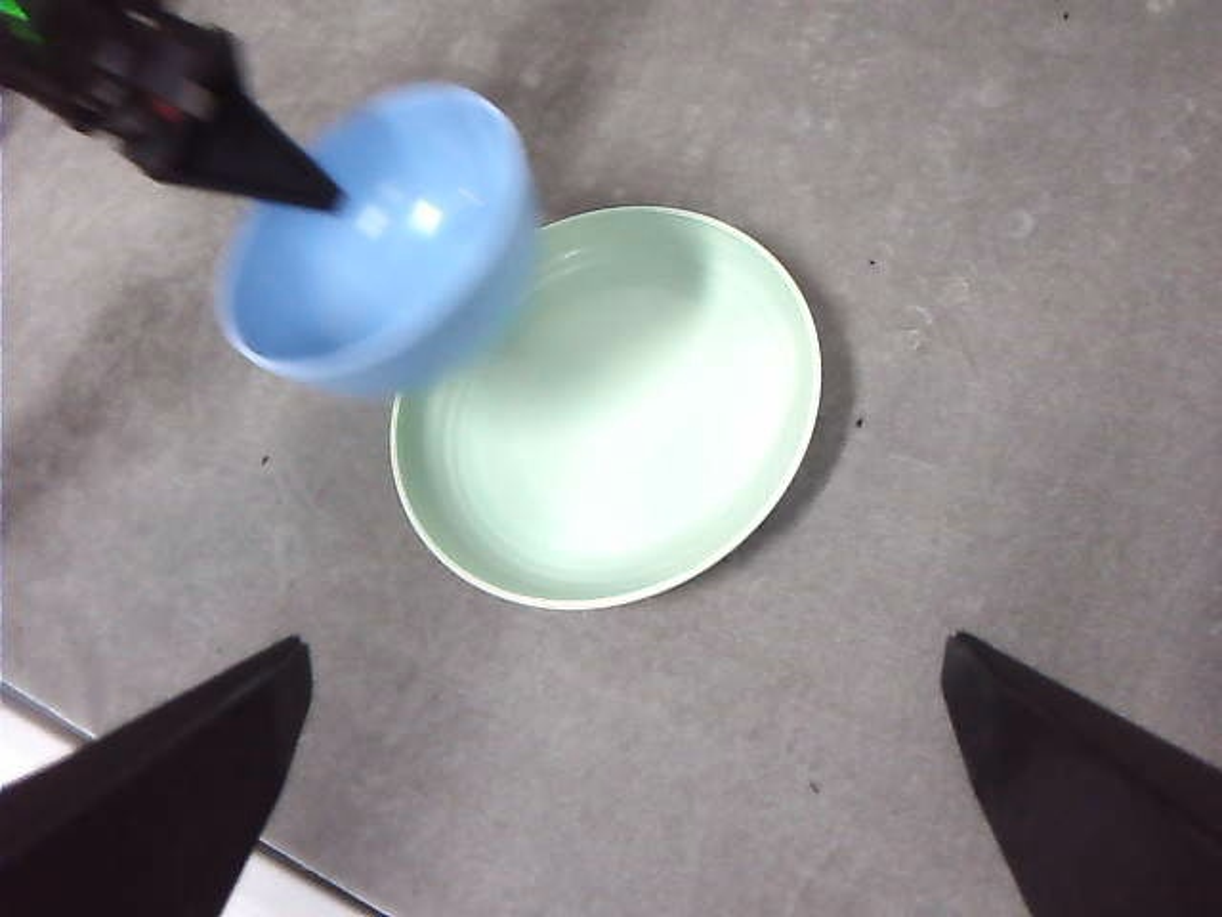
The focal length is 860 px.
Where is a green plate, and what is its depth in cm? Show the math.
Location: (587, 467)
Edges: (474, 584), (762, 247)
Span in pixels = √((762 - 474)² + (584 - 247)²) = 443 px
Physical span ≈ 19.5 cm
Distance = focal length × physical span / span in pixels = 860 × 19.5 / 443 = 37.9 cm
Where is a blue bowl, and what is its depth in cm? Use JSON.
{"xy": [375, 295], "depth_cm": 40.2}
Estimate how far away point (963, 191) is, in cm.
40.1
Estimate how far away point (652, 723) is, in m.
0.342
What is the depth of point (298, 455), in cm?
44.7
